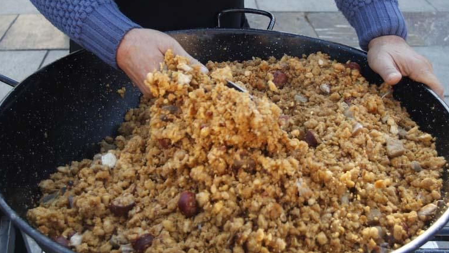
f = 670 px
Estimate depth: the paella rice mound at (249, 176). about 92.9cm
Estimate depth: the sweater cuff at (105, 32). about 103.4cm
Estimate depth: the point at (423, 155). about 104.7cm
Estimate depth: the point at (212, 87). about 97.1cm
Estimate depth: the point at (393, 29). about 117.6cm
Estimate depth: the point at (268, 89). about 119.9cm
